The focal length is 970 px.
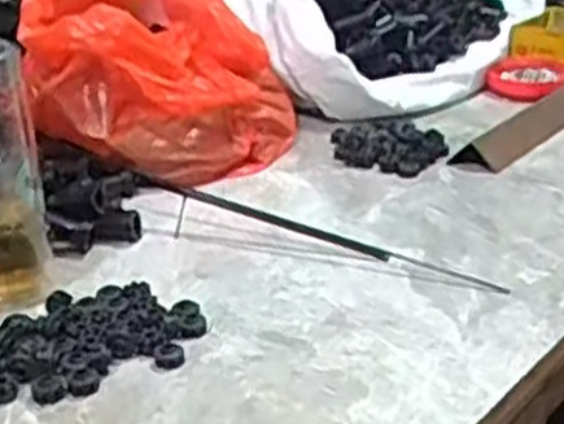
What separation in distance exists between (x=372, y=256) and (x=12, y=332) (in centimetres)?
25.9

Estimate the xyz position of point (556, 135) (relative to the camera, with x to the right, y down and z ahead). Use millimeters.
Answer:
(258, -71, 914)

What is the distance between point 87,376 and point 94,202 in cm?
21.4

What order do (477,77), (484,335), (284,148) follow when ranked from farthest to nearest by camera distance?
(477,77) → (284,148) → (484,335)

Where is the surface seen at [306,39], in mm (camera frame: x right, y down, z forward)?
(24, -167, 956)

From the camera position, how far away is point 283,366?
0.587m

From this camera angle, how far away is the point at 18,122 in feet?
2.092

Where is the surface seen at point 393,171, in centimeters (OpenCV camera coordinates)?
(9.8, -3.5, 85.5)

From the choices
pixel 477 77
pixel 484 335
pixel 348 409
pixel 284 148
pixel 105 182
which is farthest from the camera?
pixel 477 77

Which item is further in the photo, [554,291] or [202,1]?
[202,1]

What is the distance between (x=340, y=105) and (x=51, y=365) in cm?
49.3

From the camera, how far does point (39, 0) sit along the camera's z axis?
91.8 centimetres

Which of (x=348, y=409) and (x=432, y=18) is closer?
(x=348, y=409)

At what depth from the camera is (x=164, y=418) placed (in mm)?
540

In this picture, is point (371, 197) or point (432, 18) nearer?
point (371, 197)

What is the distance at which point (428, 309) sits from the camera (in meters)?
0.643

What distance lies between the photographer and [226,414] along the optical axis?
1.779ft

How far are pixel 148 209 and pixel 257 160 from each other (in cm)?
12.1

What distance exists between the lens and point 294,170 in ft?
2.883

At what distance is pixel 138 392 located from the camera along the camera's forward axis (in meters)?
0.566

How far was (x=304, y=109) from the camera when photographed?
0.994 meters

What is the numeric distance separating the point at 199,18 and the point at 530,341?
0.502 meters

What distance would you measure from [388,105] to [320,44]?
91mm
